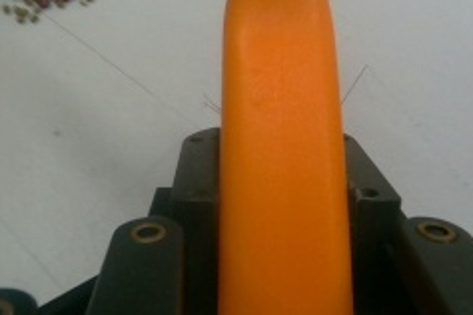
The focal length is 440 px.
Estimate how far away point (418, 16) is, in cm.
25.0
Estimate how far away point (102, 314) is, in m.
0.054
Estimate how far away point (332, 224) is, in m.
0.073
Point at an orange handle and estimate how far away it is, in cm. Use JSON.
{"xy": [284, 250], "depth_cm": 7.2}
